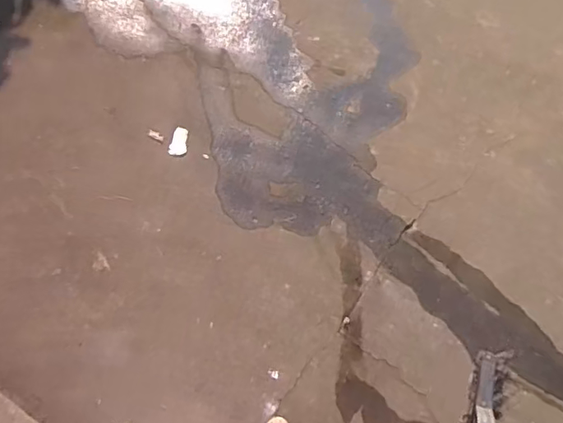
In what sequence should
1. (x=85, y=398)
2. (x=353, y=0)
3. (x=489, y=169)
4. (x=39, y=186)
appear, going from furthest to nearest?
(x=353, y=0)
(x=489, y=169)
(x=39, y=186)
(x=85, y=398)

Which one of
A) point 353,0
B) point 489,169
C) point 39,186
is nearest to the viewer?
point 39,186

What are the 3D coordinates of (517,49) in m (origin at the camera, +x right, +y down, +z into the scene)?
(0.972, -0.679, 2.389)

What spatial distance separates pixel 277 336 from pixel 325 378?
0.18 m

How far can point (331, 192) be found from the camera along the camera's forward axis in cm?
183.1

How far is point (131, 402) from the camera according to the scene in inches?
60.81

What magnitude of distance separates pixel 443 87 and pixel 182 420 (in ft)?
4.88

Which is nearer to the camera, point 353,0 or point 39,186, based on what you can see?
point 39,186

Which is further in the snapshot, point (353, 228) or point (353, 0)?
point (353, 0)

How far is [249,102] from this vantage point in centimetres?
193.3

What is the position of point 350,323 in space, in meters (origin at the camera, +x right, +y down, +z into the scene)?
(0.200, 0.336, 1.668)

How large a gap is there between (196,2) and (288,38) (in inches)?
16.19

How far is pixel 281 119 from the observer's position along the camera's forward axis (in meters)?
1.92

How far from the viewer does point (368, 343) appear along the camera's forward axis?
1.66m

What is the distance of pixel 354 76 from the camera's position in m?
2.08

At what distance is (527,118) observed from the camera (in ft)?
6.89

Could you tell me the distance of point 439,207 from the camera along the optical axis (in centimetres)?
186.4

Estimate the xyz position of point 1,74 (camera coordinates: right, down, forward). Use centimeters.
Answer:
(-106.1, -51.9, 190.8)

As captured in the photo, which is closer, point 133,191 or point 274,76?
point 133,191

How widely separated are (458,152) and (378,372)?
812mm

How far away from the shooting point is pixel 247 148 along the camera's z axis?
184.5cm

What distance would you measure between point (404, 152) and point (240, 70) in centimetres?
66.7

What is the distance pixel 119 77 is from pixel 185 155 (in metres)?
0.44
